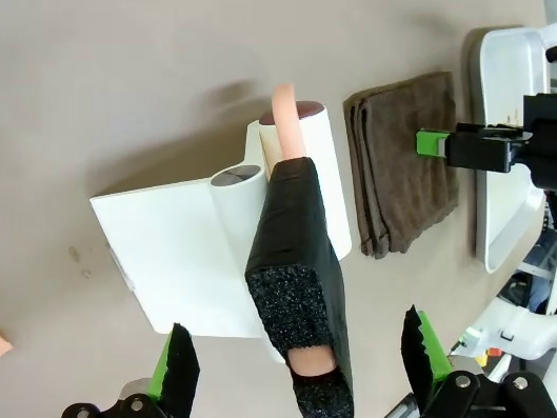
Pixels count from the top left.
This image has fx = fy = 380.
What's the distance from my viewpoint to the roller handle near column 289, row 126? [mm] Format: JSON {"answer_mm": 175}
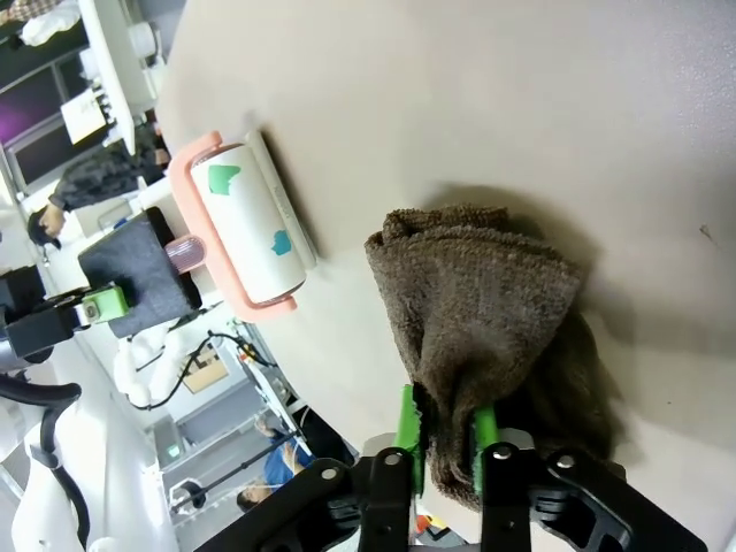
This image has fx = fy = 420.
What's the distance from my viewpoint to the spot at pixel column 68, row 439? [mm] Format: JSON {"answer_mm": 2753}
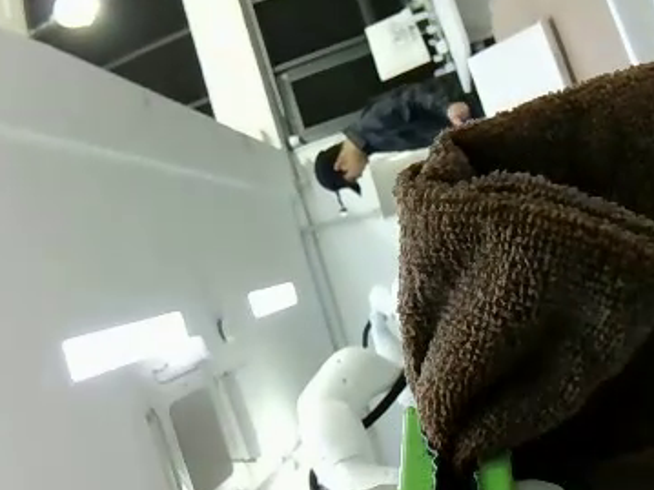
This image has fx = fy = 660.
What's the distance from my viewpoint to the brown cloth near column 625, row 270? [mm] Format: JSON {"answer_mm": 102}
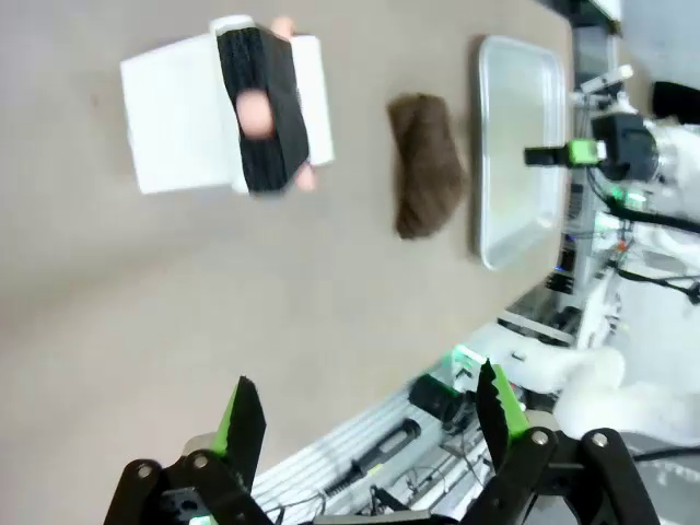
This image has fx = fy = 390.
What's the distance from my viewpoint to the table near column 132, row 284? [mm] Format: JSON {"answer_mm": 280}
